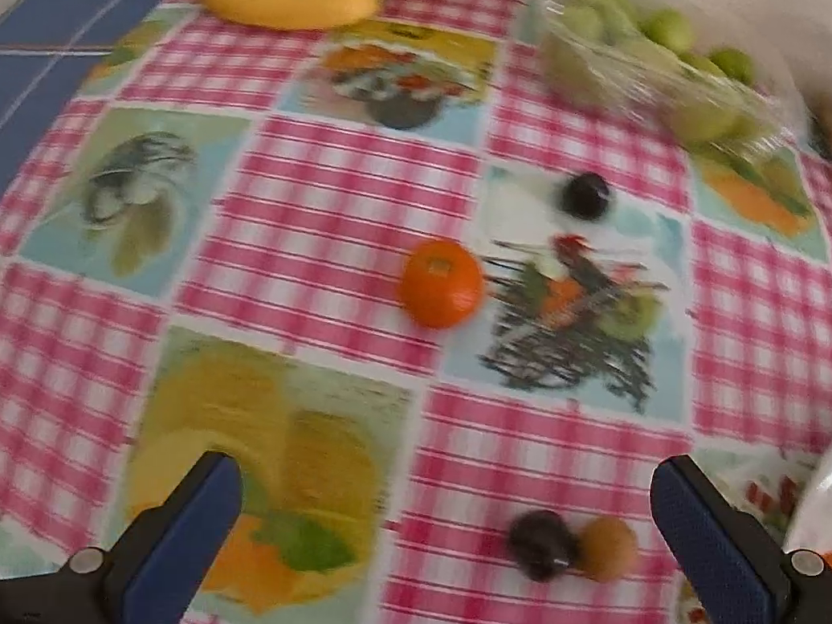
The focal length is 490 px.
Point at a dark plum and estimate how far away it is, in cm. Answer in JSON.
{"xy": [585, 194], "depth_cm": 22.9}
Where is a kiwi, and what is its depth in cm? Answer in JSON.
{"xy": [607, 547], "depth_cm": 16.3}
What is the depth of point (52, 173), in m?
0.23
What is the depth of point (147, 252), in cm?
21.4
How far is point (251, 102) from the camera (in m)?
0.26
